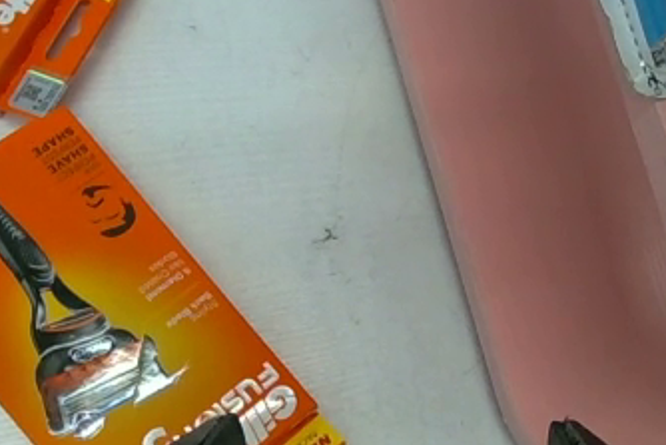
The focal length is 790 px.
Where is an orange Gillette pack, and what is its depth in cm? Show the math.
Position in the image: (36, 258)
Edges: (14, 417), (195, 264)
Size in pixels = √((195 - 14)² + (417 - 264)²) = 237 px
Real size ≈ 9.7 cm
Depth = focal length × real size / size in pixels = 790 × 9.7 / 237 = 32.3 cm
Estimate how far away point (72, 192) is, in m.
0.336
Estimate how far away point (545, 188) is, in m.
0.390
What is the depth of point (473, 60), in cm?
39.3
